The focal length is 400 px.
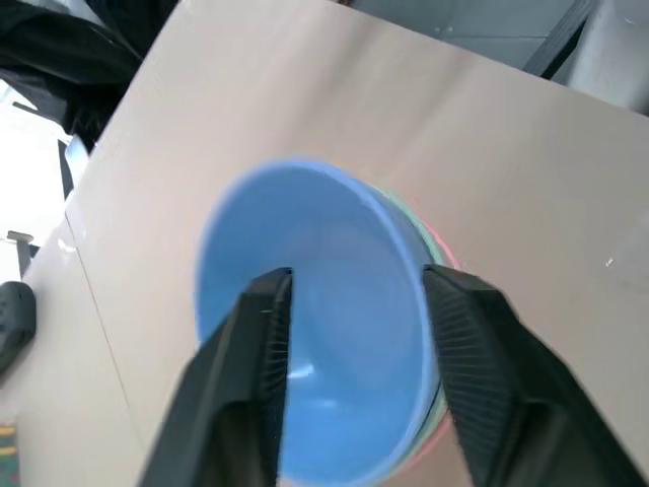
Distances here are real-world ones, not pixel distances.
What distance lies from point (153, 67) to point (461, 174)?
451 millimetres

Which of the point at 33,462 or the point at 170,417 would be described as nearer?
the point at 170,417

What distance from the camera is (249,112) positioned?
354 mm

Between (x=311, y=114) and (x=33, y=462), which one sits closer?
(x=311, y=114)

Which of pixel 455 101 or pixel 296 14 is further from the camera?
pixel 296 14

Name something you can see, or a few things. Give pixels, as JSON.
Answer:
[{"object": "blue bowl", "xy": [305, 303]}]

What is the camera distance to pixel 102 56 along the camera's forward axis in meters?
0.864

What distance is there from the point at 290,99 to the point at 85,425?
373 millimetres

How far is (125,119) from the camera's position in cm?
52.8

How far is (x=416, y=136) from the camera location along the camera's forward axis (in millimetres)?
246

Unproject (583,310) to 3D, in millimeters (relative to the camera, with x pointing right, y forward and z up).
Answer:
(114, 174, -28)

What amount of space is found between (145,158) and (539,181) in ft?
1.351

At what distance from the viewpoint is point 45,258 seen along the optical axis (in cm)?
57.9

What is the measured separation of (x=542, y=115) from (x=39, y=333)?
2.002ft

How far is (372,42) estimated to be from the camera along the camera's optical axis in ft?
0.941

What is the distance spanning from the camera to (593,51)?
0.372 m

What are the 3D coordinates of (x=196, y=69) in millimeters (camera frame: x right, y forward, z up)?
(-137, 434, 192)

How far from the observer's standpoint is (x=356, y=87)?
0.937 ft
